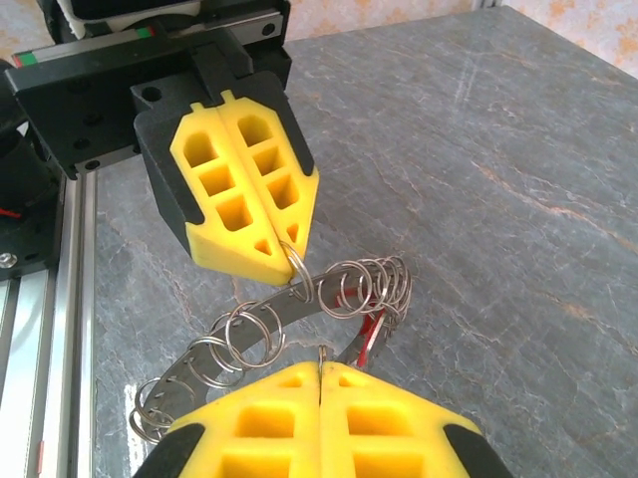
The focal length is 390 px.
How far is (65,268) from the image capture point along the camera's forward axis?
33.6 centimetres

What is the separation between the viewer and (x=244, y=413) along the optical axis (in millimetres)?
70

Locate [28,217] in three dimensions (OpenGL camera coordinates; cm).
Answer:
(-27.5, 1.7, -36.1)

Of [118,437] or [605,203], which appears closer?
[118,437]

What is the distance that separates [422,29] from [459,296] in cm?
51.3

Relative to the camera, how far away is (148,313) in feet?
1.013

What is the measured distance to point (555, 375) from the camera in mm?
273

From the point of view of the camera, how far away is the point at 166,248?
35.0cm

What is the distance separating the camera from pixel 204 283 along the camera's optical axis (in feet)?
1.069

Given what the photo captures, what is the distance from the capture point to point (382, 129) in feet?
1.517

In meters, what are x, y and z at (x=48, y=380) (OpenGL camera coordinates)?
(-0.196, -0.104, -0.276)

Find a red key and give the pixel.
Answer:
(368, 333)

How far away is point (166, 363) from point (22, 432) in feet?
0.314

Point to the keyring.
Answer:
[291, 305]

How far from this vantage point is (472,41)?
0.613 metres

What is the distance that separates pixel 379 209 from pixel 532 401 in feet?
0.659

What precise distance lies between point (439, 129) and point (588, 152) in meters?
0.166

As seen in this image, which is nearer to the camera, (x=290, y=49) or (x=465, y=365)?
(x=465, y=365)

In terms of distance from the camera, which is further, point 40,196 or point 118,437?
point 40,196
